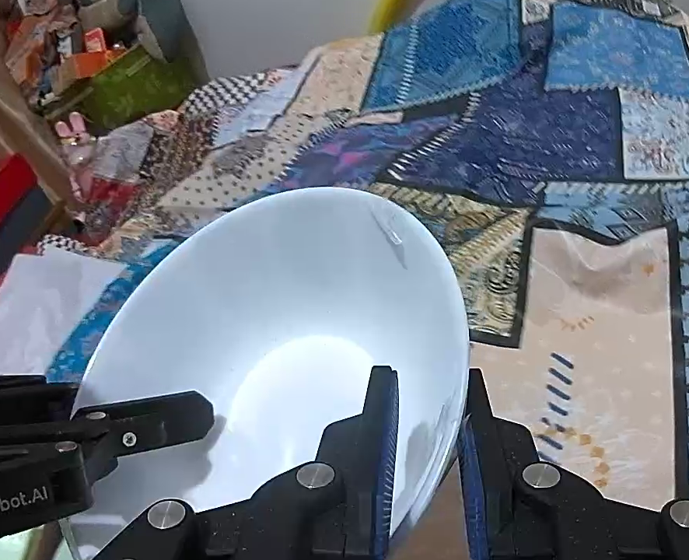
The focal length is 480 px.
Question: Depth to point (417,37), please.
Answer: 68.8cm, roughly.

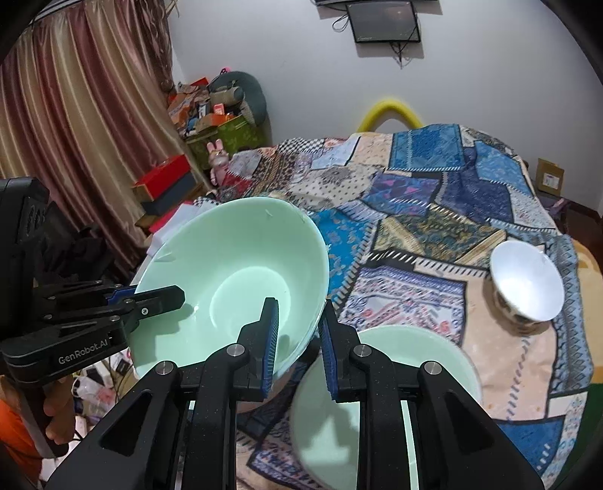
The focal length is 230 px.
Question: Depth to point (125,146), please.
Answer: 119.3cm, roughly.

